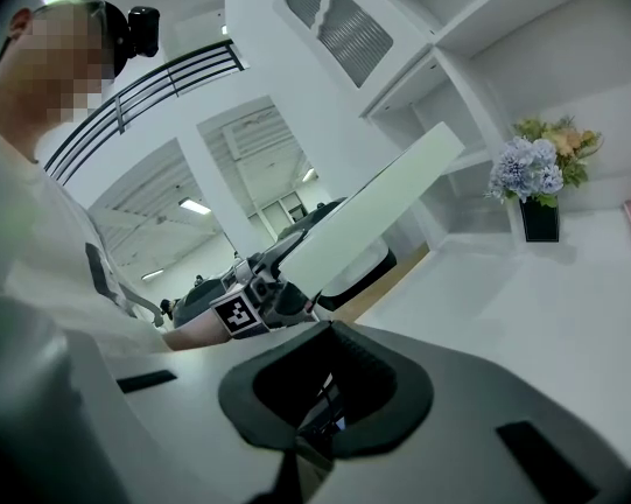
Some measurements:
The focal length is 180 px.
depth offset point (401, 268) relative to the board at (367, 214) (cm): 46.6
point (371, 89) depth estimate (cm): 33.4
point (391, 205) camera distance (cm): 20.9
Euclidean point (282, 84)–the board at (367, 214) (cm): 159.5
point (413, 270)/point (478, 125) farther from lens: point (413, 270)
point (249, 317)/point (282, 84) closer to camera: point (249, 317)
